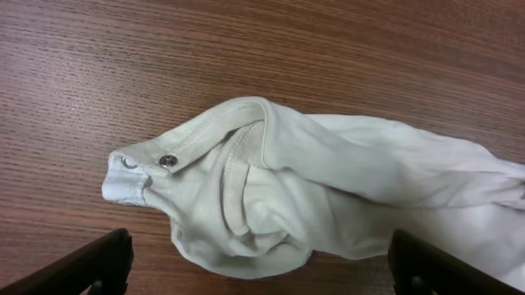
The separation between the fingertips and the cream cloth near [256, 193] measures 6.8 cm.
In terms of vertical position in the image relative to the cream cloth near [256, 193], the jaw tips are further down.
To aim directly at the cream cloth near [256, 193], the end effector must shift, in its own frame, down.
